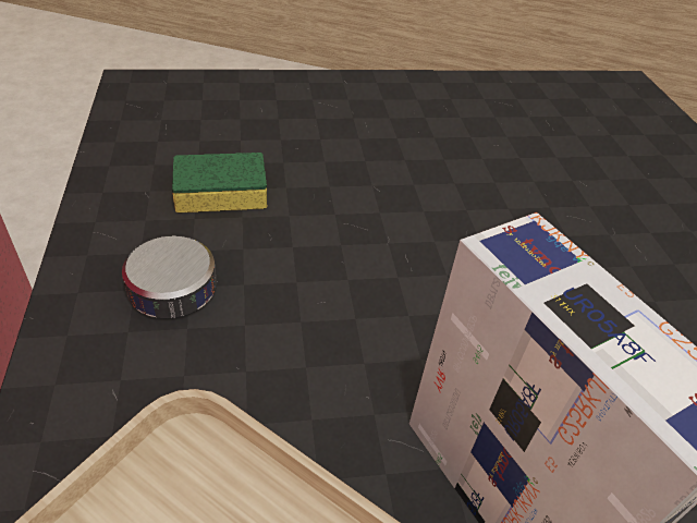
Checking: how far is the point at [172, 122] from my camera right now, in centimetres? ~80.0 cm
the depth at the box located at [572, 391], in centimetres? ~30.7 cm
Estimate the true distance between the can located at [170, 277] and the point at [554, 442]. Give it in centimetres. ~36.3 cm
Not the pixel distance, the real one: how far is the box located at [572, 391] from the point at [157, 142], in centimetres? ~62.3 cm
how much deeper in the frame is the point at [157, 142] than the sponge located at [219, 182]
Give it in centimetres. ~10.7 cm
